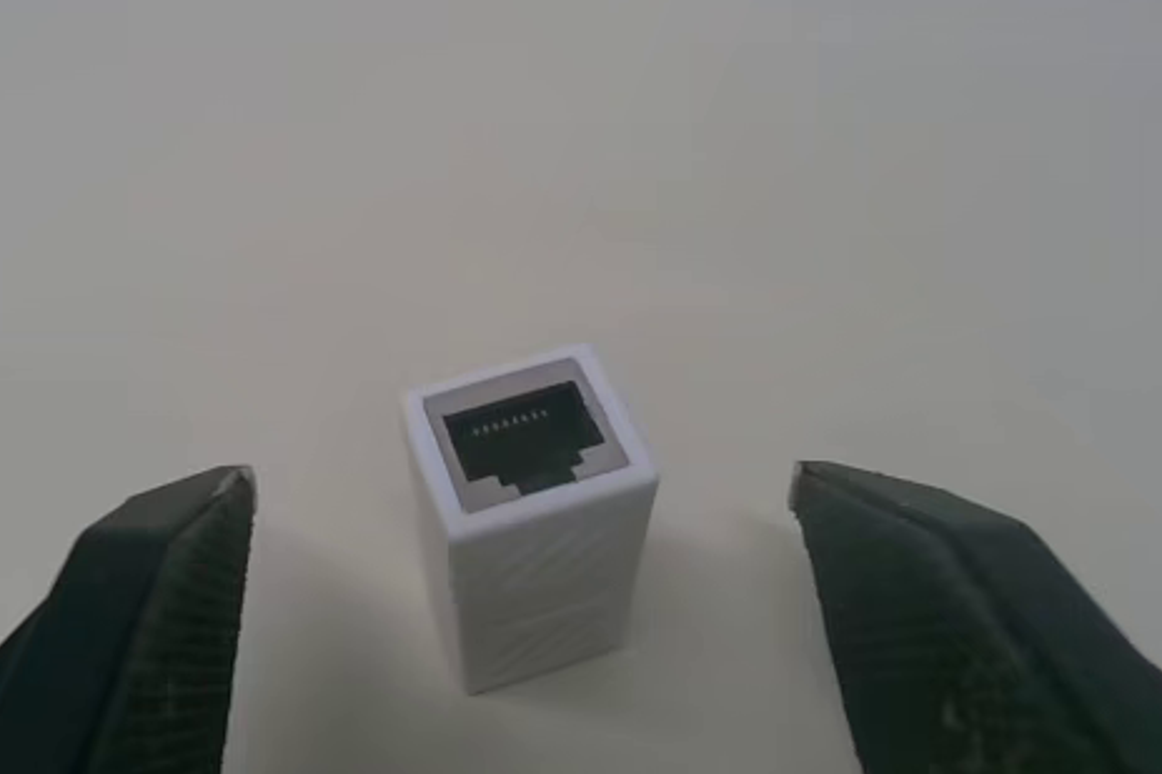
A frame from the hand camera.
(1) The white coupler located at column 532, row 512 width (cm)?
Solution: 2.0 cm
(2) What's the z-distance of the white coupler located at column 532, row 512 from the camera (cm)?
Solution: 8.7 cm
